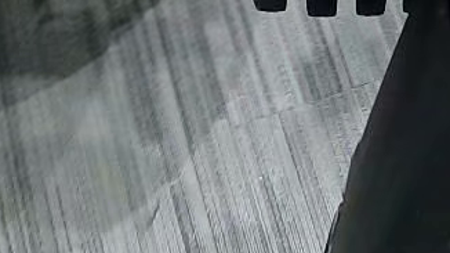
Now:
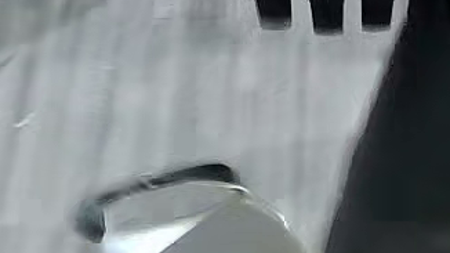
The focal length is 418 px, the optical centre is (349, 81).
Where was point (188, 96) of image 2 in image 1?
hidden
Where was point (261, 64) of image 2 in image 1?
hidden
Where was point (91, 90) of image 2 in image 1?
[251, 208]
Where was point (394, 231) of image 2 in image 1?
on the gripper
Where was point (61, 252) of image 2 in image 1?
out of view
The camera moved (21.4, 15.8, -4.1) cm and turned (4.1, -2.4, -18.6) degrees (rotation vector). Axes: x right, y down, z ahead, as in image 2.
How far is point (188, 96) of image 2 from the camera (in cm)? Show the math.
Match in image 1: hidden, so can't triangulate
Estimated depth: about 64.0 cm
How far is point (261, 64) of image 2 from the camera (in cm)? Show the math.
Match in image 1: hidden, so can't triangulate
Estimated depth: about 66.7 cm
